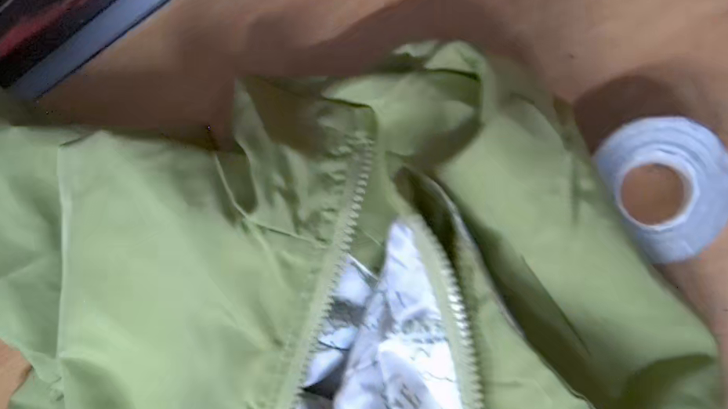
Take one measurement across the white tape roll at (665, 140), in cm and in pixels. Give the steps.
Physical size ≈ 5.2 cm
Opposite edges: (638, 120), (709, 242)
Size in the image = √((709 - 638)² + (242 - 120)²) = 141 px
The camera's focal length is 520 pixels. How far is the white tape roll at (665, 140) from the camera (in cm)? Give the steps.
Depth = focal length × physical size / size in the image = 520 × 5.2 / 141 = 19.2 cm
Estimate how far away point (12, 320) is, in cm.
30.0
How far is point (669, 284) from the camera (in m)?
0.21
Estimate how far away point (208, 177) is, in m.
0.23
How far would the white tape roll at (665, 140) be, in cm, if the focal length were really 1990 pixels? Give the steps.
Depth = focal length × physical size / size in the image = 1990 × 5.2 / 141 = 73.4 cm
